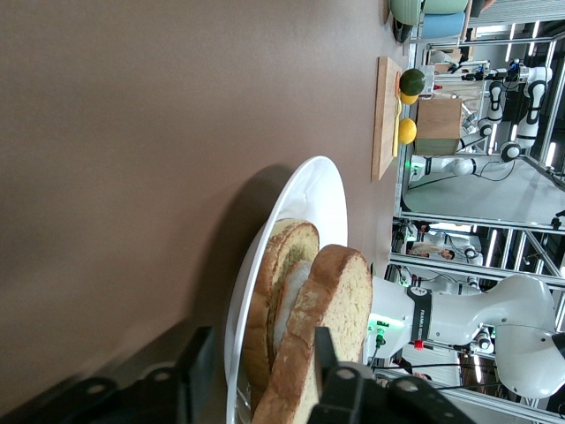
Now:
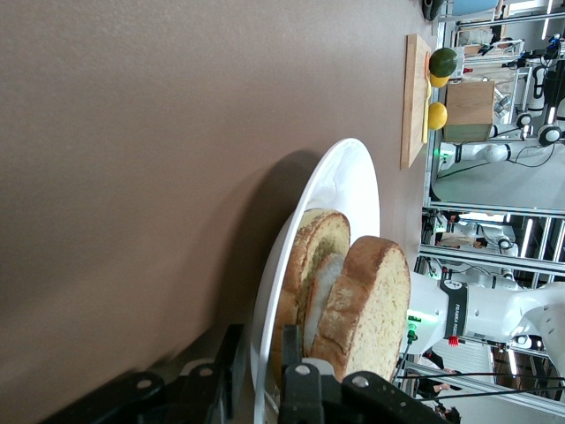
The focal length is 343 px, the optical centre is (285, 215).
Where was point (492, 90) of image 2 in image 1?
[459, 107]
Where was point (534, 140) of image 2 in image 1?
[497, 155]
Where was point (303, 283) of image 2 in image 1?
[273, 286]
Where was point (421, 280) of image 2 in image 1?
[390, 287]
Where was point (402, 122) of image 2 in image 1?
[372, 137]
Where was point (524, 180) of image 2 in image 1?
[488, 193]
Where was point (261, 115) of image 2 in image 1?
[240, 136]
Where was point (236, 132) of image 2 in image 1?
[217, 152]
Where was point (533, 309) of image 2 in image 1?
[492, 313]
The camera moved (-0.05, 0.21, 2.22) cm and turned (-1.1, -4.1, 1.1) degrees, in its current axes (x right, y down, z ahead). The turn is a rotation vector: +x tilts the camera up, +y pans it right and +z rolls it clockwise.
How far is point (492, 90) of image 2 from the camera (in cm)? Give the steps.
Same point in image 1: (459, 107)
Lens distortion: small
With the camera's turn undone = (459, 107) rotated by (1.1, 4.1, -1.1) degrees = (490, 91)
Disparity in x = 490 - 492 = -2 px, too small to triangulate
Estimated depth ≈ 252.9 cm
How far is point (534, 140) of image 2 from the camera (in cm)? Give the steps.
Same point in image 1: (497, 155)
Lens distortion: small
With the camera's turn undone = (497, 155) rotated by (1.1, 4.1, -1.1) degrees = (532, 141)
Disparity in x = 532 - 534 = -2 px, too small to triangulate
Estimated depth ≈ 218.3 cm
